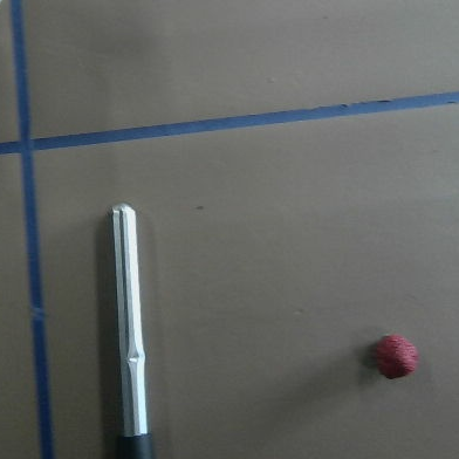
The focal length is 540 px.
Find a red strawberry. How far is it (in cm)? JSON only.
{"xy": [396, 355], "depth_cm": 40.2}
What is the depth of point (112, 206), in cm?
43.6
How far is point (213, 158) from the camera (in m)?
0.443
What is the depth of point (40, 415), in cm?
41.7
